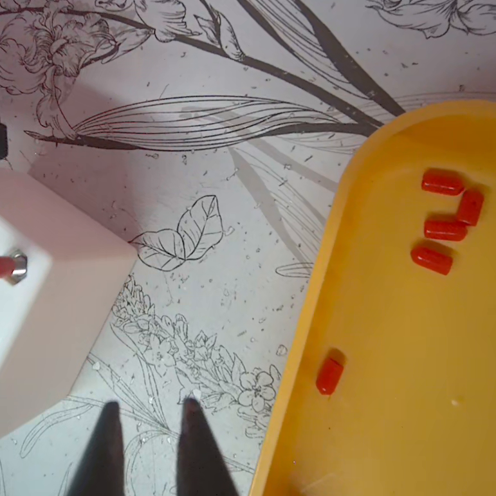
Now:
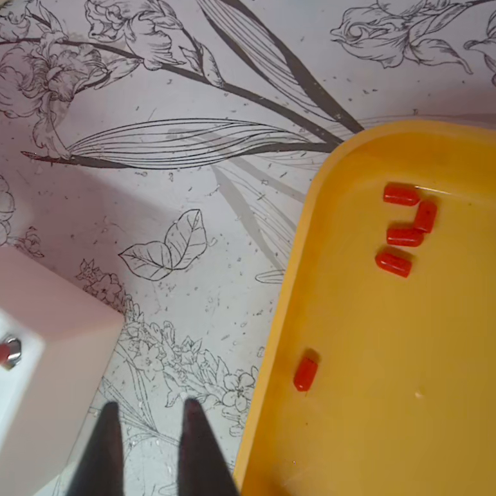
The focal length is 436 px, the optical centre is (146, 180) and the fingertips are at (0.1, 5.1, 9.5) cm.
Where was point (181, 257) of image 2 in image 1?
[194, 247]
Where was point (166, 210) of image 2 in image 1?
[179, 196]
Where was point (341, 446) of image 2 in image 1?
[367, 453]
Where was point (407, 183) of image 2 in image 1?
[450, 169]
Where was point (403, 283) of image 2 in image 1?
[442, 280]
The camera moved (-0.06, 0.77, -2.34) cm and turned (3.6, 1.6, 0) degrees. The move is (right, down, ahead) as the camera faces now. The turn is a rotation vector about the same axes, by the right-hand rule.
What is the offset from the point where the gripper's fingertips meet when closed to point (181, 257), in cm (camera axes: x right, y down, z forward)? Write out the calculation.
Match in image 1: (194, 247)
Lens distortion: small
Without the rotation = (194, 247) rotated by (-3.6, -1.6, 0) degrees = (182, 275)
Parallax in y = 275 - 257 = 18 px
Pixels from centre = 275 - 180 = 95 px
Depth = (focal length * move down - pixels from centre * move ahead) / parallax = (436 * 0.77 - 95 * (-2.34)) / 18 = (335.72 - (-222.3)) / 18 = 558.02 / 18 = 31.0 cm
Right of the camera: about 2.5 cm
Down from the camera: about 5.1 cm
From the fingertips = (right, down, depth) - fingertips = (2.5, 5.1, 31.0) - (0.1, 5.1, 9.5) = (2.4, 0.0, 21.5) cm
Between the fingers? no
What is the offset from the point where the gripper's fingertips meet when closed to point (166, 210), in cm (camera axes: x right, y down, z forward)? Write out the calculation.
Match in image 1: (179, 196)
Lens distortion: small, but non-square pixels can throw off triangulation
Depth: about 31.0 cm
Right of the camera = (x - centre x) * depth / focal length = (166 - 146) * 31.0 / 436 = 1.4 cm
Down from the camera = (y - centre y) * depth / focal length = (210 - 180) * 31.0 / 436 = 2.1 cm
From the fingertips = (right, down, depth) - fingertips = (1.4, 2.1, 31.0) - (0.1, 5.1, 9.5) = (1.3, -3.0, 21.5) cm
Between the fingers? no
